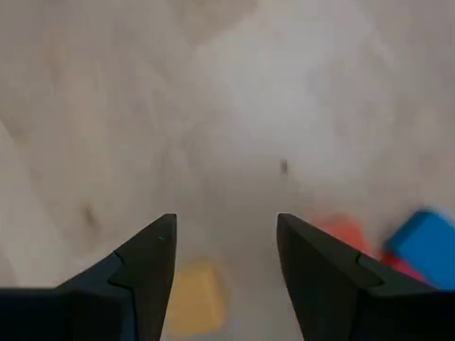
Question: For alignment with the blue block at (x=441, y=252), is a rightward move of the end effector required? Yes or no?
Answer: yes

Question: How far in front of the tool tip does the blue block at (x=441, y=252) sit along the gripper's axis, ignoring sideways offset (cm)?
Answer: Approx. 3.2 centimeters.

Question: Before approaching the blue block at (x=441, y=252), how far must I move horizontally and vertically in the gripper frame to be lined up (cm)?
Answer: Right: 11.0 centimeters, then down: 3.5 centimeters.

